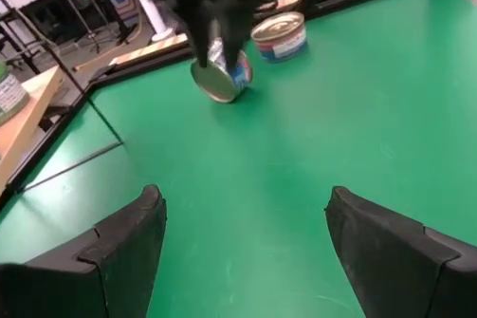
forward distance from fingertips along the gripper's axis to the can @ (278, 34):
40.7 centimeters.
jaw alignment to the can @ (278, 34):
Right by 8.2 centimeters / up by 6.1 centimeters.
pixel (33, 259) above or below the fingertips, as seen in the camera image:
Below.
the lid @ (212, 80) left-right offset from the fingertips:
Left by 1.8 centimeters.
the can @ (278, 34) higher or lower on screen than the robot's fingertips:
Higher.
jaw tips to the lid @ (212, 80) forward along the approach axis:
34.4 centimeters.
